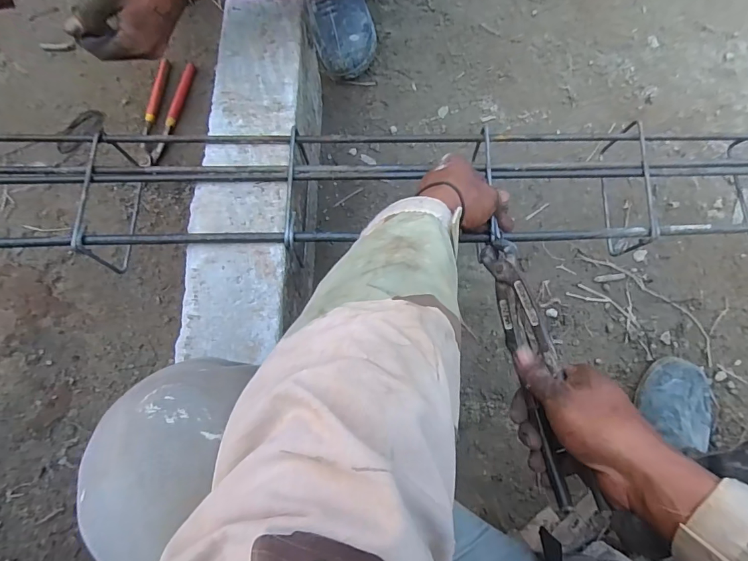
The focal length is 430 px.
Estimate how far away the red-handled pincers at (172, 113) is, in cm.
70.8
